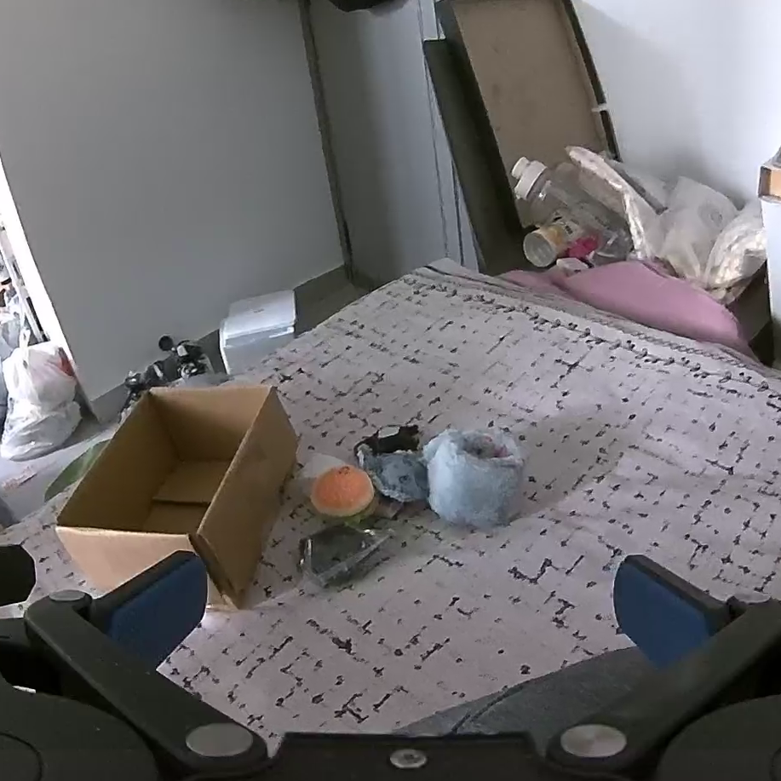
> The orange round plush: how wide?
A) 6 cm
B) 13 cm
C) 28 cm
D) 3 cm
A) 6 cm
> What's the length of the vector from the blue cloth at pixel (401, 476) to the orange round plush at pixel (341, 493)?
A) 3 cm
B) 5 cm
B) 5 cm
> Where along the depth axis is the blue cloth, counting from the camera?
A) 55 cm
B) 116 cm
A) 55 cm
